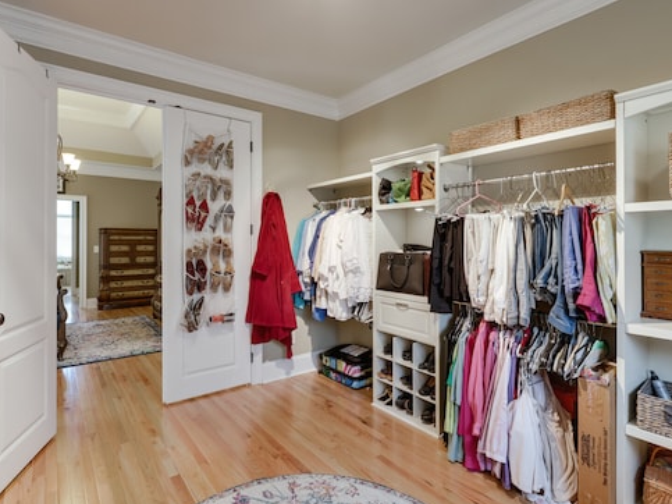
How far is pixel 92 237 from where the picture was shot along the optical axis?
21.9 ft

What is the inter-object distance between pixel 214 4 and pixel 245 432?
9.12 feet

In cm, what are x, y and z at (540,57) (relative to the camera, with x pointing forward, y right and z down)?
(244, 125, -121)

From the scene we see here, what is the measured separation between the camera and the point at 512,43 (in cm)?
255

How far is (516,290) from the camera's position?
2.10m

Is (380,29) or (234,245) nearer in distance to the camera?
(380,29)

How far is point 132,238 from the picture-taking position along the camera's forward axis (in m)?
6.79

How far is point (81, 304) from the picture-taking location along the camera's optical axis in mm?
6634

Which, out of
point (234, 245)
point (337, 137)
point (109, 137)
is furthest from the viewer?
point (109, 137)

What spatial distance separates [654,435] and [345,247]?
6.67 feet

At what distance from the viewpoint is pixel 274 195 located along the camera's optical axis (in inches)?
131

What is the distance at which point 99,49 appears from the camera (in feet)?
8.23

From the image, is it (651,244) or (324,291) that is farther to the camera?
(324,291)

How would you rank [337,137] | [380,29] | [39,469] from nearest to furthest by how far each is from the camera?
[39,469] → [380,29] → [337,137]

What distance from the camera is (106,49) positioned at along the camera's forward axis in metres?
2.54

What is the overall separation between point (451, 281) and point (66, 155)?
508 centimetres

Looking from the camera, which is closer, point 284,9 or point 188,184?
point 284,9

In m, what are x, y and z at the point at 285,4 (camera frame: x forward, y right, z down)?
(2.26, -0.32, -1.52)

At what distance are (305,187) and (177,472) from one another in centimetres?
260

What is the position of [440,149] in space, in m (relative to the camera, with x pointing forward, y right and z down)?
(2.59, 0.69, -0.69)

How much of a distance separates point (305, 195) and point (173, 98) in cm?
146

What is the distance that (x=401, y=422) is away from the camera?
2763 millimetres

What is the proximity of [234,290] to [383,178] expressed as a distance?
1591 millimetres
